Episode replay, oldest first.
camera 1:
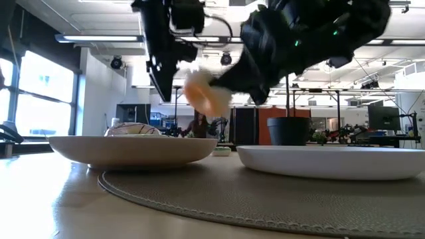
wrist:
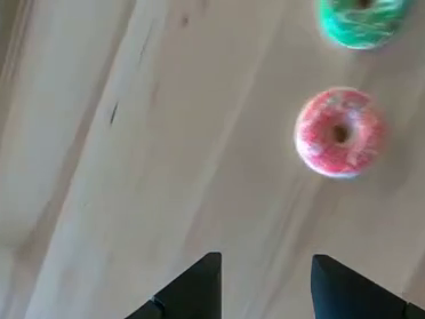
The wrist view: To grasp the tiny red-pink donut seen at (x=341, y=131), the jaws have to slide right.
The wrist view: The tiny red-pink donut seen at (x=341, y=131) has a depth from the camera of 20.2 centimeters.
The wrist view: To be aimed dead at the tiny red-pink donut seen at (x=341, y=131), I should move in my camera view up.
